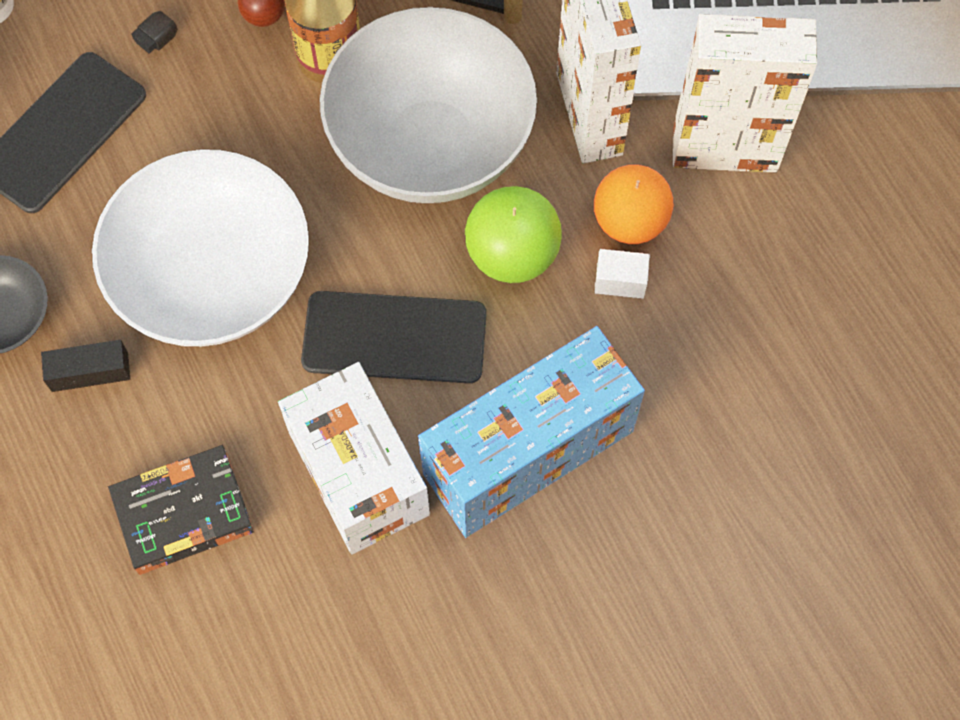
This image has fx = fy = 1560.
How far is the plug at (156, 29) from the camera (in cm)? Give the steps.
Physical span ≈ 3.6 cm
Edge pixels: (140, 46), (169, 18)
Apparent span = sqrt((169 - 140)^2 + (46 - 18)^2) = 40 px
Depth = focal length * physical span / apparent span = 1560 * 3.6 / 40 = 140.4 cm
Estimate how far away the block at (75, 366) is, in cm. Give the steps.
Physical span ≈ 7.0 cm
Edge pixels: (42, 372), (128, 359)
Apparent span = sqrt((128 - 42)^2 + (372 - 359)^2) = 87 px
Depth = focal length * physical span / apparent span = 1560 * 7.0 / 87 = 125.5 cm
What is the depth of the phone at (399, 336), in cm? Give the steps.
Physical span ≈ 15.2 cm
Edge pixels: (304, 331), (484, 342)
Apparent span = sqrt((484 - 304)^2 + (342 - 331)^2) = 180 px
Depth = focal length * physical span / apparent span = 1560 * 15.2 / 180 = 131.7 cm
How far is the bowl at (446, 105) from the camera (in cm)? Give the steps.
Physical span ≈ 18.3 cm
Edge pixels: (320, 105), (535, 105)
Apparent span = 535 - 320 = 215 px
Depth = focal length * physical span / apparent span = 1560 * 18.3 / 215 = 132.8 cm
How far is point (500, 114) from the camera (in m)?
1.375
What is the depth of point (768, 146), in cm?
133.1
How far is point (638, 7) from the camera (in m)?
1.422
